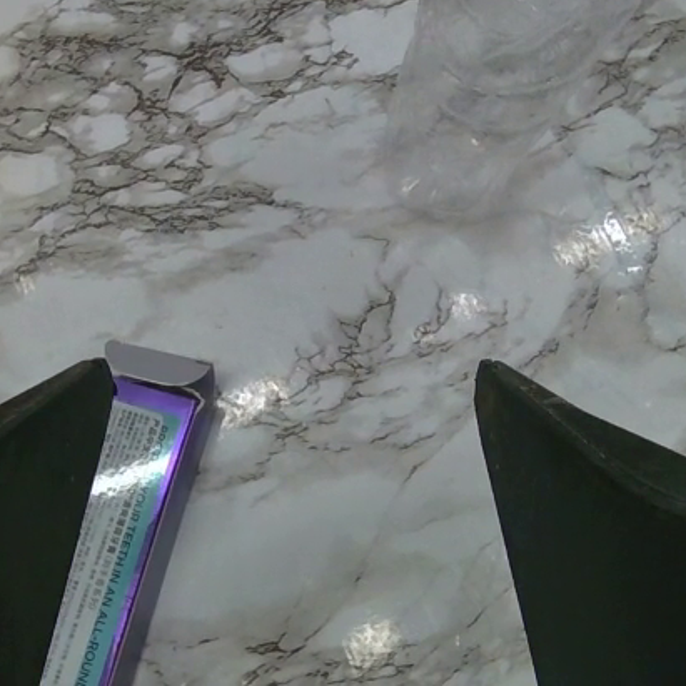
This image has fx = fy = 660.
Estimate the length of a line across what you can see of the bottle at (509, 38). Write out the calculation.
Real span ≈ 5.7 cm
Endpoints: (417, 12), (592, 61)
Span in the image = sqrt((592 - 417)^2 + (61 - 12)^2) = 182 px
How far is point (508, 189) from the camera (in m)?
0.334
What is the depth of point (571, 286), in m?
0.322
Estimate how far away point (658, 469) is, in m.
0.087
